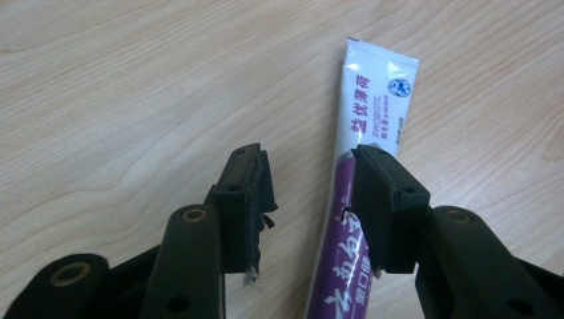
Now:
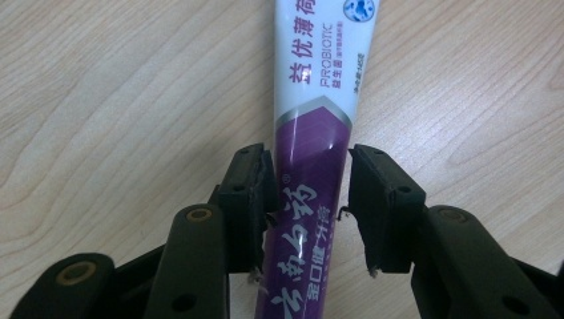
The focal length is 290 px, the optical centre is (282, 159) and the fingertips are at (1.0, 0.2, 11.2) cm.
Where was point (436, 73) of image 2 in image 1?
[455, 139]
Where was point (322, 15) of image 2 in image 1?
[374, 89]
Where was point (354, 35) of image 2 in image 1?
[396, 104]
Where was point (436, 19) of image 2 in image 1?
[454, 100]
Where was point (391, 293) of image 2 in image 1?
out of view
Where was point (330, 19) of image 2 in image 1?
[379, 92]
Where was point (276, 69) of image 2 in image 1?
[339, 123]
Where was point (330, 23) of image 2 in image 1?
[379, 95]
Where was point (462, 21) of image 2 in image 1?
[473, 104]
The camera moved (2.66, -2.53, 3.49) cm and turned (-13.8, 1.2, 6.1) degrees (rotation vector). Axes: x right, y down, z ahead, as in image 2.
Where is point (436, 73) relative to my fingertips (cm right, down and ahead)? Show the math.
Match in image 1: (455, 139)
Lens distortion: small
Corrected for the turn = (455, 139) rotated by (13.8, -1.2, -6.1) degrees = (449, 48)
Parallax in y = 48 - 73 = -25 px
Pixels from centre = 48 - 159 = -111 px
Depth = (focal length * move down - pixels from centre * move ahead) / parallax = (290 * (-2.53) - (-111) * 3.49) / (-25) = (-733.7 - (-387.39)) / (-25) = -346.31 / (-25) = 13.9 cm
Right of the camera = (x - centre x) * depth / focal length = (436 - 282) * 13.9 / 290 = 7.4 cm
Down from the camera = (y - centre y) * depth / focal length = (73 - 159) * 13.9 / 290 = -4.1 cm
Offset = (right, down, depth) - fingertips = (7.4, -4.1, 13.9) - (1.0, 0.2, 11.2) = (6.4, -4.3, 2.7) cm
Between the fingers? no
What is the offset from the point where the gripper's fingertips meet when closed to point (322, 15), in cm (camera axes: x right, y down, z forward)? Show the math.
Match in image 1: (374, 89)
Lens distortion: small
Corrected for the turn = (374, 89) rotated by (13.8, -1.2, -6.1) degrees = (363, -1)
Parallax in x = 363 - 322 = 41 px
Pixels from centre = 363 - 282 = 81 px
Depth = (focal length * move right - pixels from centre * move ahead) / parallax = (290 * 2.66 - 81 * 3.49) / 41 = (771.4 - 282.69) / 41 = 488.71 / 41 = 11.9 cm
Right of the camera = (x - centre x) * depth / focal length = (322 - 282) * 11.9 / 290 = 1.6 cm
Down from the camera = (y - centre y) * depth / focal length = (15 - 159) * 11.9 / 290 = -5.9 cm
Offset = (right, down, depth) - fingertips = (1.6, -5.9, 11.9) - (1.0, 0.2, 11.2) = (0.6, -6.1, 0.7) cm
Between the fingers? no
